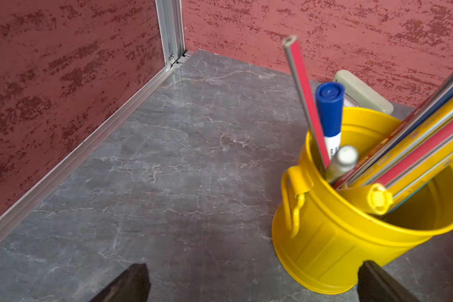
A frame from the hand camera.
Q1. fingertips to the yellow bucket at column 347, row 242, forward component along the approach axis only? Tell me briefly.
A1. About 26 millimeters along the axis.

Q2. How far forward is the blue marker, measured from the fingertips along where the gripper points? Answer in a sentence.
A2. I'd say 61 millimeters.

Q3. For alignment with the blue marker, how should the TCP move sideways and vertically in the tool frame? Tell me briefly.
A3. About 46 millimeters to the right and 47 millimeters up.

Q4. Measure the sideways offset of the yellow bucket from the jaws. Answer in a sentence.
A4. That's 54 millimeters to the right.

